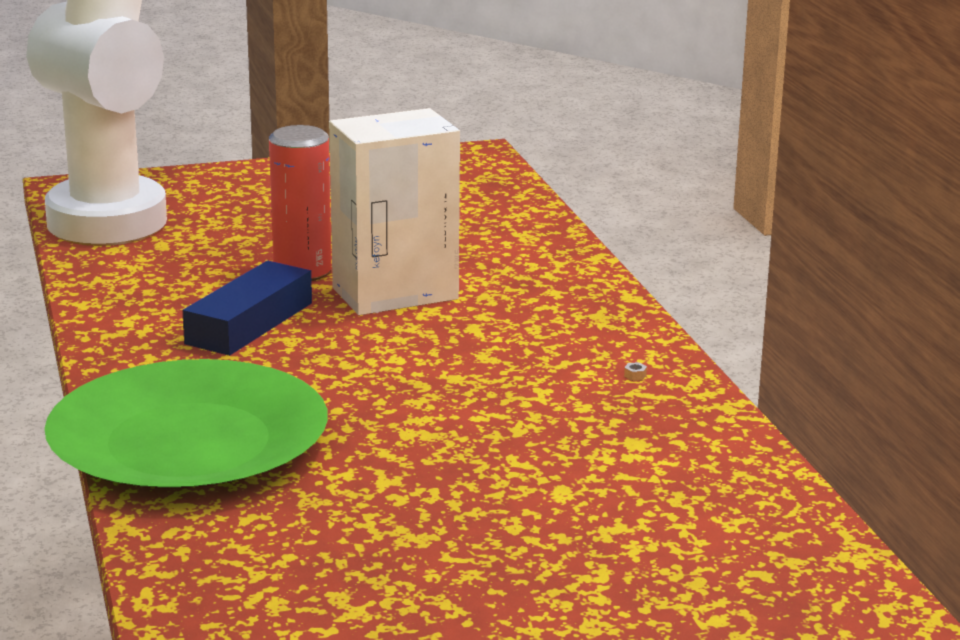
Looking at this photo, what's the depth of the block at (x=247, y=307)?
Answer: about 1.58 meters
Depth comparison between point (x=439, y=160) and point (x=641, y=57): which is farther?
Answer: point (x=641, y=57)
For point (x=317, y=117) and the nut at (x=635, y=371), how much farther from the camera is the first?
Answer: about 1.54 meters
Of point (x=174, y=232) and the plate at (x=186, y=422), is the latter farther from the camera?
Answer: no
Please determine how far apart the nut at (x=635, y=371) and the block at (x=247, y=307) are.
Answer: about 0.33 meters
Find the distance between point (x=444, y=507) and the camera.
Answer: about 1.34 meters
Can you tell how far the box at (x=395, y=210) is from the camera?
Answer: about 1.63 meters
Quick one: depth of point (x=764, y=591)?
Answer: about 1.25 meters
